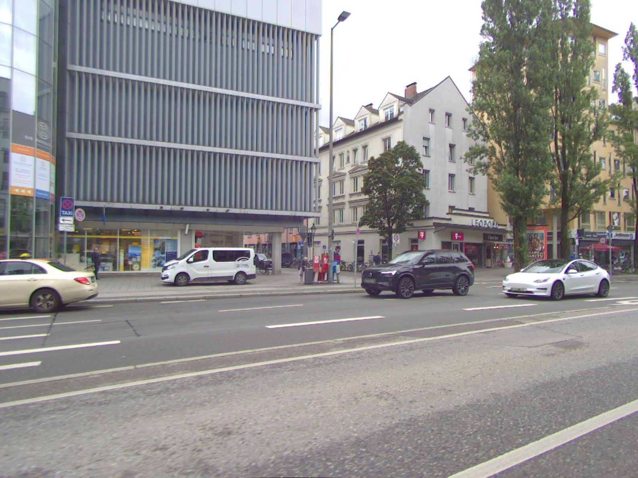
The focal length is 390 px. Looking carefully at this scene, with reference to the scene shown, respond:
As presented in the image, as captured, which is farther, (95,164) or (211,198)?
(211,198)

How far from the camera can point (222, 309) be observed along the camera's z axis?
1062 centimetres

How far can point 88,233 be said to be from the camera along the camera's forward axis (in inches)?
1186

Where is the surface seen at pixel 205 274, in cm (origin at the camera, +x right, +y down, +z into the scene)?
(-592, 177, 2023)

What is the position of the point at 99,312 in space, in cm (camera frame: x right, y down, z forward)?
(-584, 188, 1012)

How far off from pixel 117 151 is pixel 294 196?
1240 centimetres

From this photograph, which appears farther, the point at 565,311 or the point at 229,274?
the point at 229,274

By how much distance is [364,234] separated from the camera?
44168mm

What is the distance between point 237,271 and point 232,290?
622cm

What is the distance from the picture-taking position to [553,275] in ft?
47.3

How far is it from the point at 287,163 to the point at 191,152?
6775 mm

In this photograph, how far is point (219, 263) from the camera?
809 inches

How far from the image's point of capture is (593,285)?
15.4m

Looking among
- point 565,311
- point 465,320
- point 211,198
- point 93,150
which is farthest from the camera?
point 211,198

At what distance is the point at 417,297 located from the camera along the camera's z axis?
45.1 ft

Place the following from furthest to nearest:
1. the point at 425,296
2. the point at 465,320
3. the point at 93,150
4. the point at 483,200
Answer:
the point at 483,200, the point at 93,150, the point at 425,296, the point at 465,320

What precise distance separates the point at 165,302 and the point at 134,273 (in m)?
15.3

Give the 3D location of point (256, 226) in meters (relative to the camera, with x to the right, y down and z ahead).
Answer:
(-4.74, -0.95, 29.46)

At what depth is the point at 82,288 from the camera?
1074 centimetres

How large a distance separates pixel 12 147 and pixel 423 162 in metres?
35.0

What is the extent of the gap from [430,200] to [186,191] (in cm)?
2621

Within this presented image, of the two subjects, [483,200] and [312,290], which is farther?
[483,200]

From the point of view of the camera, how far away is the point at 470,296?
46.7 ft
